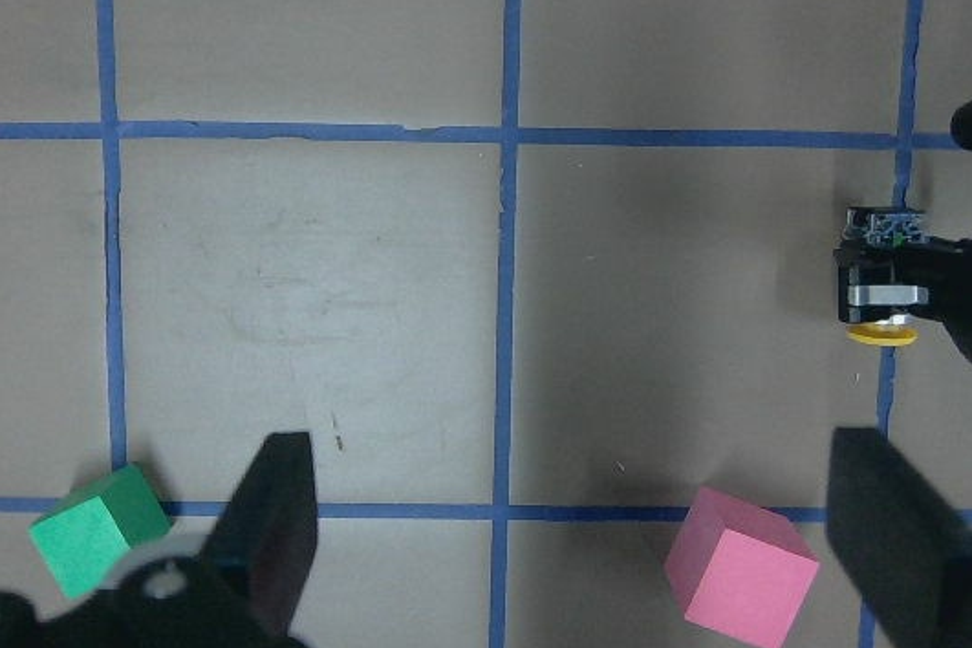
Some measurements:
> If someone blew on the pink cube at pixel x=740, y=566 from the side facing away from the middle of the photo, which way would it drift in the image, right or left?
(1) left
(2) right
(1)
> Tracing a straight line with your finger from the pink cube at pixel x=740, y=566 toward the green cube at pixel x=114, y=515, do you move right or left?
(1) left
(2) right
(1)
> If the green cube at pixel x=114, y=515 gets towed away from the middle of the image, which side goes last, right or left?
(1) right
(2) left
(1)
